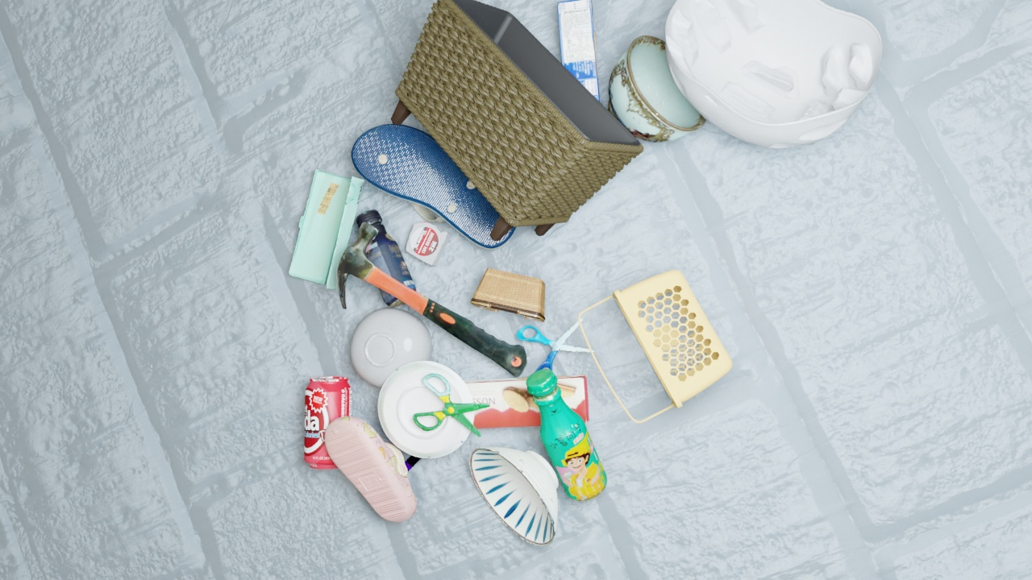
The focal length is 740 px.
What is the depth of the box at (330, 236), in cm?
121.4
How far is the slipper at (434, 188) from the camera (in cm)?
118.8
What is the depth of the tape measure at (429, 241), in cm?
120.5
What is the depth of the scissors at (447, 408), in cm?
112.5
